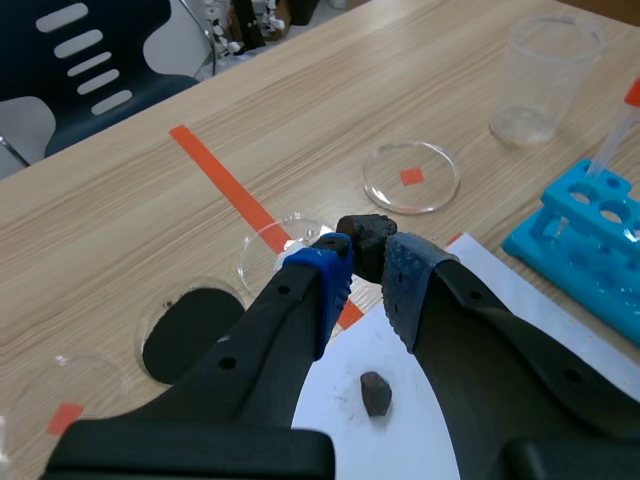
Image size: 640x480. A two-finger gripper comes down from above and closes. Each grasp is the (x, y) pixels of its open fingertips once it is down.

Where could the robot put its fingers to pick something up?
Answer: [[346, 400], [407, 390]]

